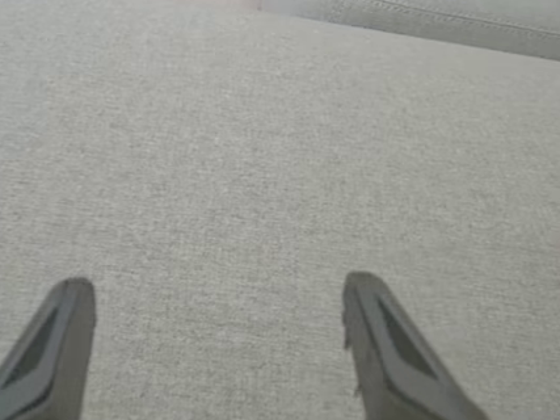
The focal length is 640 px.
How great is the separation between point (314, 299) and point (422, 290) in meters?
0.044

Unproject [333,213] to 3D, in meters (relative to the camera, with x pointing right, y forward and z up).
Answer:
(0.021, 0.272, -0.001)

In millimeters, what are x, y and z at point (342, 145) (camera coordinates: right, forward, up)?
(29, 314, 31)

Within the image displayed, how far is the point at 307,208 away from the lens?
10.68 inches

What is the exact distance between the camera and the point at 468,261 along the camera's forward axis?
0.868 feet

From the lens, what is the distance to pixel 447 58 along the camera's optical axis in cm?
44.0

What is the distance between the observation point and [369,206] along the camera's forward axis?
0.279 metres

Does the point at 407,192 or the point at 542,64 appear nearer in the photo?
the point at 407,192

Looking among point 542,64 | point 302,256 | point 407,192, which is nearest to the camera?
point 302,256

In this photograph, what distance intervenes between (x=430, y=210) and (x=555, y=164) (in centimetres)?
9.2

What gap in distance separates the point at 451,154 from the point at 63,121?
7.39 inches

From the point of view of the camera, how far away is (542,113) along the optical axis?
38.7 centimetres

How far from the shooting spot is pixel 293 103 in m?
0.339

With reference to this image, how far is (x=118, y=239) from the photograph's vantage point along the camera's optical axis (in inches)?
9.28

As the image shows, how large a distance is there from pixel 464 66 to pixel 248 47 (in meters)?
0.143

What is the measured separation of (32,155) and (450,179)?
18.9cm

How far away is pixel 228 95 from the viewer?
0.335 meters

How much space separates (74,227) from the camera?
237 millimetres

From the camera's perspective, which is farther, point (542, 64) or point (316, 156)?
point (542, 64)

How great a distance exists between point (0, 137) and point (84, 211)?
0.063m

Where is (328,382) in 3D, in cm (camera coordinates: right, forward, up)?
(1.5, 20.9, -5.6)

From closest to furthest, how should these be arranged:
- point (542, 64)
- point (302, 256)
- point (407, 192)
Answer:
point (302, 256) < point (407, 192) < point (542, 64)
